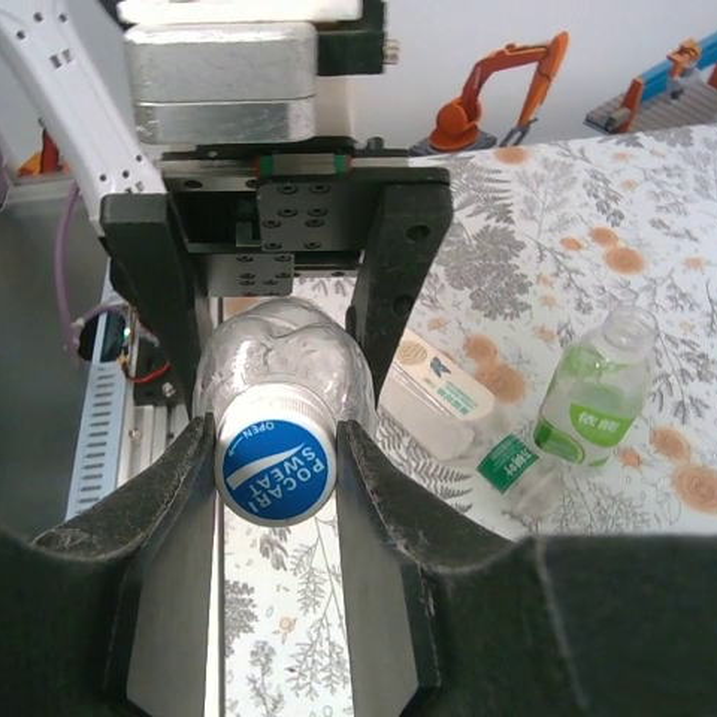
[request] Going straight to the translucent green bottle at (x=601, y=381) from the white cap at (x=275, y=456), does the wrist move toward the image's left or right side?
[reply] right
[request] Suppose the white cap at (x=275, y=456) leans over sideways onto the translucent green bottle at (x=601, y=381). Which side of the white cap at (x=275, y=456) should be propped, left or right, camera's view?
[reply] right
